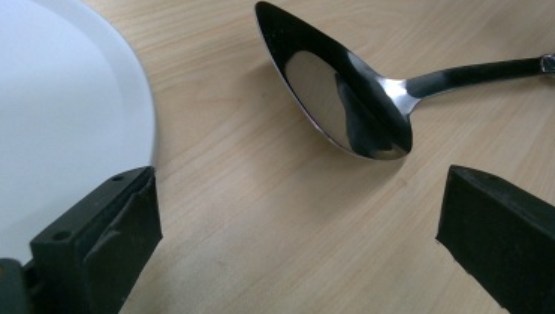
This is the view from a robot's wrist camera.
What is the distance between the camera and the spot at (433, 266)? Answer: 15.0 cm.
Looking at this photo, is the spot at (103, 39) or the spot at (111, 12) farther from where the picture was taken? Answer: The spot at (111, 12).
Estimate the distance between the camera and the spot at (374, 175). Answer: 16.9 cm.
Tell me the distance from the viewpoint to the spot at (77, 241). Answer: 5.9 cm.
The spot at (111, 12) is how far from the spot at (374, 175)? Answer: 17.2 cm.
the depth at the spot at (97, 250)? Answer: 6.3 cm.
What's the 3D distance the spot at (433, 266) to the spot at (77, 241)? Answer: 14.6 cm.
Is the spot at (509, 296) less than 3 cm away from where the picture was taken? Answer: No.
